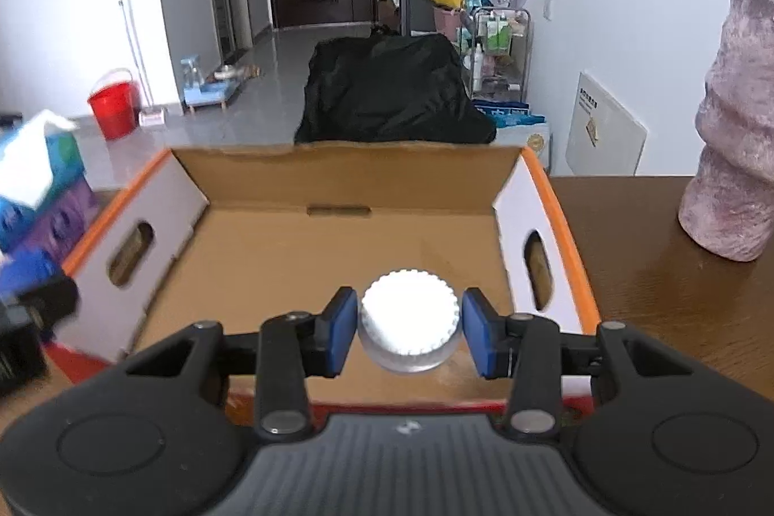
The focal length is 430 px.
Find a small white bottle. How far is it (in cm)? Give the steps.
Position in the image: (479, 52)
Endpoints: (476, 92), (479, 42)
Size in pixels = √((479 − 476)² + (92 − 42)²) = 50 px
Actual size ≈ 22.4 cm
Depth = focal length × actual size ÷ size in pixels = 430 × 22.4 ÷ 50 = 192.6 cm
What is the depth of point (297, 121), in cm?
231.9
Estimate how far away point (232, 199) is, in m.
0.389
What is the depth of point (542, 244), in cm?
28.4
